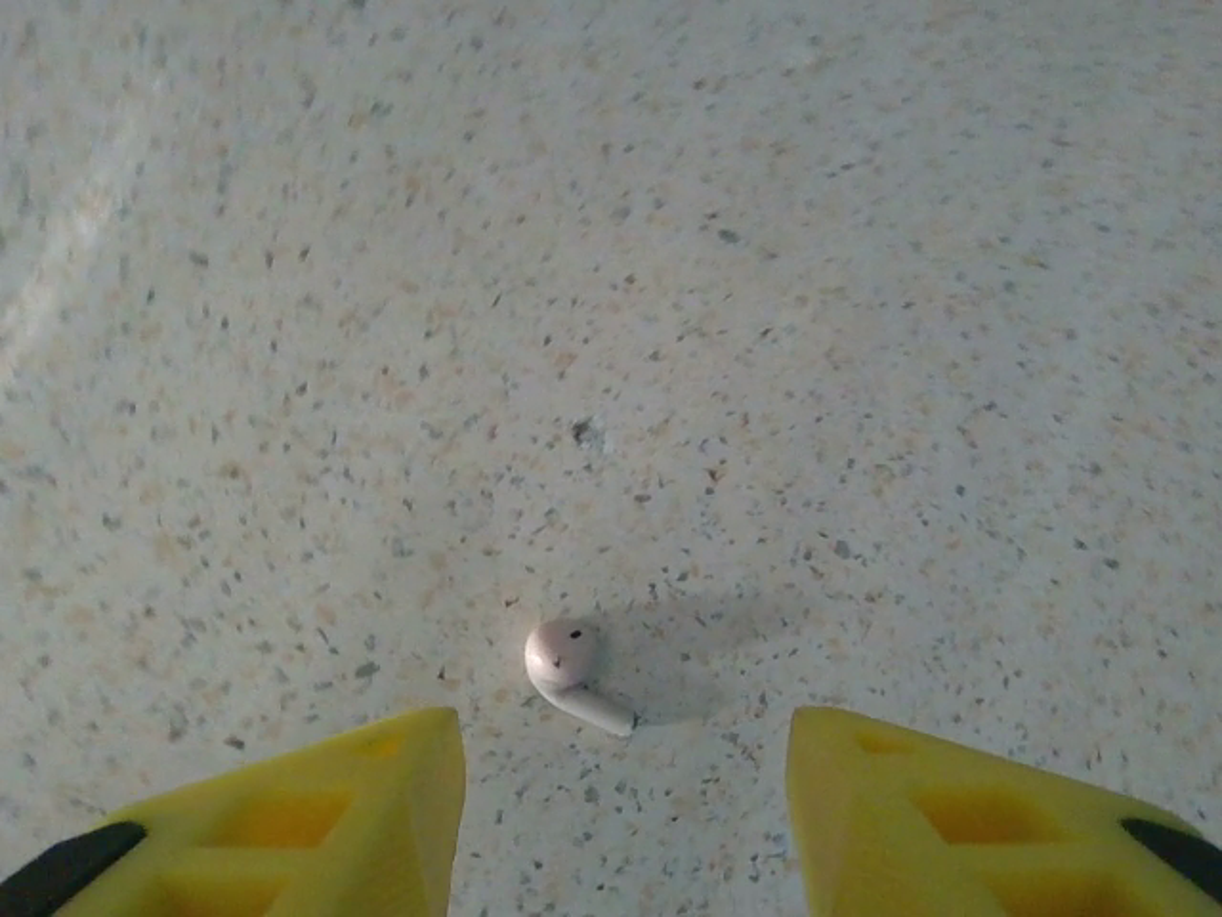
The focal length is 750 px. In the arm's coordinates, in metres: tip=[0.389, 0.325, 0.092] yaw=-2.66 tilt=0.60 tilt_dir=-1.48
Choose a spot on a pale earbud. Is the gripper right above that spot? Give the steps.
Pale earbud: pixel (562, 648)
Spot straight below the gripper: (534, 652)
Offset right in the image ≈ 0.006 m
Offset up in the image ≈ 0.001 m
Image right, in the arm's axes = (cos(yaw), sin(yaw)) = (cos(-2.66), sin(-2.66)) = (-0.886, -0.463)
Image up, in the arm's axes = (-sin(yaw), cos(yaw)) = (0.463, -0.886)
Move = offset right × image right + offset up × image up = 0.006 × (-0.886, -0.463) + 0.001 × (0.463, -0.886) = (-0.005, -0.004) m
New position = tip + move = (0.389, 0.325) + (-0.005, -0.004) = (0.384, 0.321) m
Length of the move = √((-0.005)² + (-0.004)²) = 0.006 m
Lined up (within 0.02 m)? 0.006 < 0.02, so yes
